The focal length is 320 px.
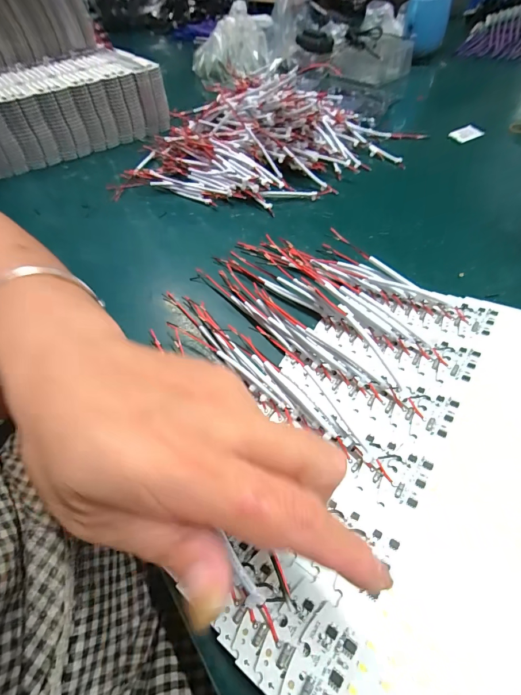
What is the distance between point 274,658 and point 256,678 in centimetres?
1.1

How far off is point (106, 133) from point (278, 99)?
1.054 ft

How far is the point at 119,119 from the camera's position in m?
0.569

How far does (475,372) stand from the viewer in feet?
0.731

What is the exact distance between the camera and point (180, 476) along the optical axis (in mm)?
94

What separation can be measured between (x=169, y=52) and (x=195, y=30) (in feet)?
0.365

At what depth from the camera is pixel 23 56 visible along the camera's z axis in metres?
0.610

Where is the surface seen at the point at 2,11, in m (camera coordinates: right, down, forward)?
(-0.402, -0.516, 0.557)

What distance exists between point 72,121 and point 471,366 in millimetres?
650

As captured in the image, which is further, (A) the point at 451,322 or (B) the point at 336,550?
(A) the point at 451,322

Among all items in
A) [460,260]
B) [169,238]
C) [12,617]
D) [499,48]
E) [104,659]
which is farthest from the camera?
[499,48]

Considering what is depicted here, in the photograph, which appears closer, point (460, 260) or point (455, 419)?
point (455, 419)

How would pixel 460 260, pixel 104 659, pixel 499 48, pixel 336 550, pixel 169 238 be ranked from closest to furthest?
pixel 336 550 < pixel 104 659 < pixel 460 260 < pixel 169 238 < pixel 499 48

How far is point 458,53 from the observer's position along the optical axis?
74.1 centimetres

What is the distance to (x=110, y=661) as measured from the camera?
22.4cm

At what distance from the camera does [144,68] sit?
21.63 inches

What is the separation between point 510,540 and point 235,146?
0.501m

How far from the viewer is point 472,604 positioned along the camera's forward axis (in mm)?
135

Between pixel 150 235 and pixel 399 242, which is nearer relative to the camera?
pixel 399 242

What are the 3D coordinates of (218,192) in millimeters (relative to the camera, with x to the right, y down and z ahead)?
(-54, -196, 442)

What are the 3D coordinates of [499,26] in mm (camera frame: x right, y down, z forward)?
(511, -675, 755)

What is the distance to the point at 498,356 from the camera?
0.230 m

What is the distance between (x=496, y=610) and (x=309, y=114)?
0.526 m
